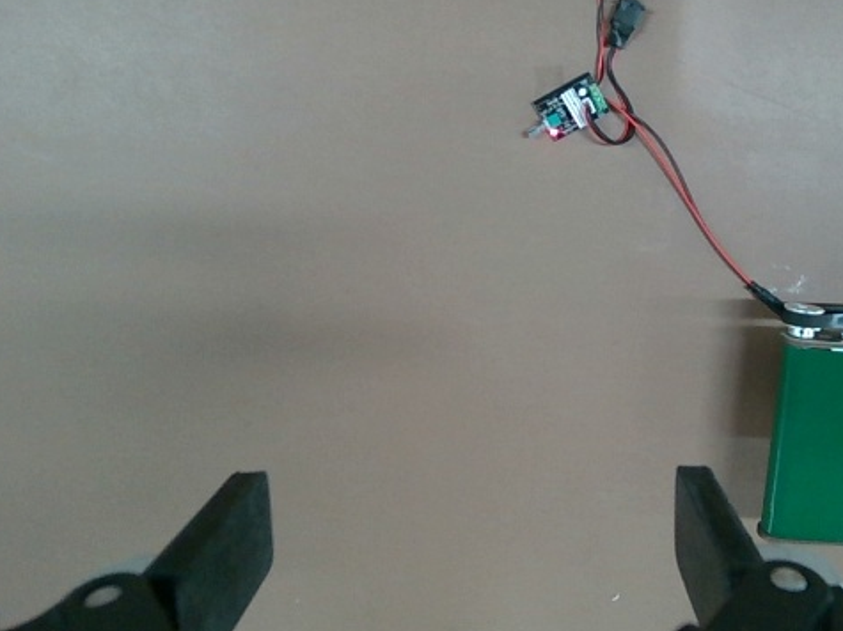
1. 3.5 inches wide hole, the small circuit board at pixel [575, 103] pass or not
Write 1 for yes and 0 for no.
1
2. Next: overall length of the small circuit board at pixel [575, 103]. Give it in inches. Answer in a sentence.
In the real world, the longest dimension of the small circuit board at pixel [575, 103] is about 2.4 inches.
